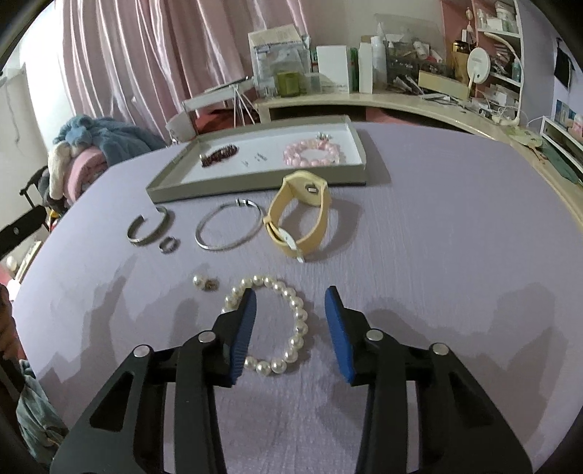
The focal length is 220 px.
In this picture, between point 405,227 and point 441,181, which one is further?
point 441,181

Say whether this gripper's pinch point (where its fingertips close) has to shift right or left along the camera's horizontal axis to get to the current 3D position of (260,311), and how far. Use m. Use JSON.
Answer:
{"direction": "left", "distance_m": 0.023}

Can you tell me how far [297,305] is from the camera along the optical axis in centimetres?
15.0

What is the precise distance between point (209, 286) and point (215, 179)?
0.132 meters

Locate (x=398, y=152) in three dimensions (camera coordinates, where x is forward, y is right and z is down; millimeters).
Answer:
(289, 158, -125)

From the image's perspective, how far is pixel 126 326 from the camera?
0.155 m

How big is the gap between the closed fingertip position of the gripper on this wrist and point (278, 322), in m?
0.030

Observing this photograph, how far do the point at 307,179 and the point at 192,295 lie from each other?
0.143 meters

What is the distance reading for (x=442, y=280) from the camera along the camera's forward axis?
0.476 ft

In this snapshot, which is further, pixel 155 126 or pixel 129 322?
pixel 155 126

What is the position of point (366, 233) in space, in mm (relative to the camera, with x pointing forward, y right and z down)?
(191, 67, -3)

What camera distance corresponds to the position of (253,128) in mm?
382

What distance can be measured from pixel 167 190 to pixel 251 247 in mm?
162

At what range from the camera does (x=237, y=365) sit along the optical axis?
0.072m

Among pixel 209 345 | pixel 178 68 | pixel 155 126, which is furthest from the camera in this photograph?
pixel 155 126

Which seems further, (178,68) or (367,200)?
(178,68)

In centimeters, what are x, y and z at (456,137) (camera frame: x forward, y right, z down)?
(32.1, 32.4, -19.5)

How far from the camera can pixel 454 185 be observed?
0.221 meters

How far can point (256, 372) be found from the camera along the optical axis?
0.407 feet

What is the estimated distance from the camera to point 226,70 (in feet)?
2.680

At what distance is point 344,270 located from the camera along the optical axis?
0.554 ft

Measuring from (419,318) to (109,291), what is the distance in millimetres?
298

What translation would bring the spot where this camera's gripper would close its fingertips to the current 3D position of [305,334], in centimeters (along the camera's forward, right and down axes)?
(0.9, 0.8, 2.8)

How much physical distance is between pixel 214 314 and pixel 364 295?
0.369 feet

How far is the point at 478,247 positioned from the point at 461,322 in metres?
0.084

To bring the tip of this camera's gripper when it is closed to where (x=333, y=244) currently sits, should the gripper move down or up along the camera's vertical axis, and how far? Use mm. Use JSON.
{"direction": "up", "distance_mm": 31}

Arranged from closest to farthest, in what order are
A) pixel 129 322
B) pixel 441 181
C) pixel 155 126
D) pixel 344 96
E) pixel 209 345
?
pixel 209 345 < pixel 129 322 < pixel 441 181 < pixel 344 96 < pixel 155 126
